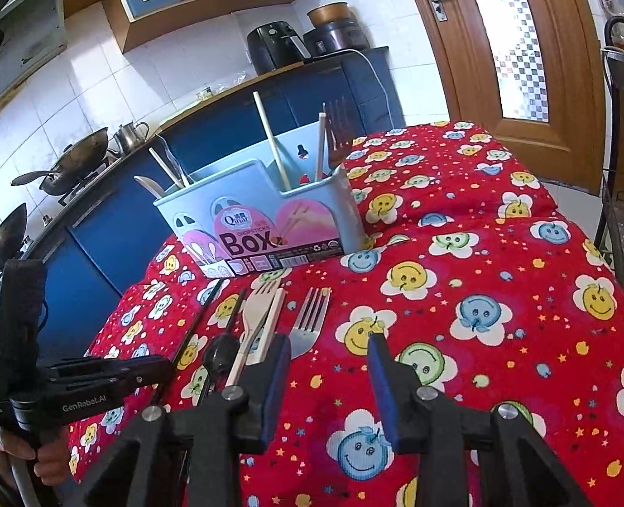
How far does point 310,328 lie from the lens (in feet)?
0.619

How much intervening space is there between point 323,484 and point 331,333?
0.098m

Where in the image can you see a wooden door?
(521, 47)

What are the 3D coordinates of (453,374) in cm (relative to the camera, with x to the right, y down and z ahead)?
(7.3, 6.2, 12.1)

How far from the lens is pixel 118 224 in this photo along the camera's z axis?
0.649 metres

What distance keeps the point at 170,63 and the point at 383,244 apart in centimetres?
139.1

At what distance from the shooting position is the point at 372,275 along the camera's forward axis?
8.08 inches

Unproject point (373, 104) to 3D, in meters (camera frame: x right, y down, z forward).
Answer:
(0.298, -0.760, 1.238)

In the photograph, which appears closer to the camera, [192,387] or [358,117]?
[192,387]

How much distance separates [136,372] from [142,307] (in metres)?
0.185

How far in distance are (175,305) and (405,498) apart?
29.0 centimetres

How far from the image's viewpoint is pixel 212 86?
115.8 cm

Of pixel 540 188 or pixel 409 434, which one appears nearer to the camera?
pixel 409 434

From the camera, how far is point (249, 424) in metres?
0.066

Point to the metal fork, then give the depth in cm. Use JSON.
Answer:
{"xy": [311, 319], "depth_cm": 19.5}

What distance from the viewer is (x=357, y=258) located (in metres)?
0.227

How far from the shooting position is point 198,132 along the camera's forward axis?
746 mm

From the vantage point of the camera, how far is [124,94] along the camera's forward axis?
89.1 cm

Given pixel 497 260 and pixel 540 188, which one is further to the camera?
pixel 540 188
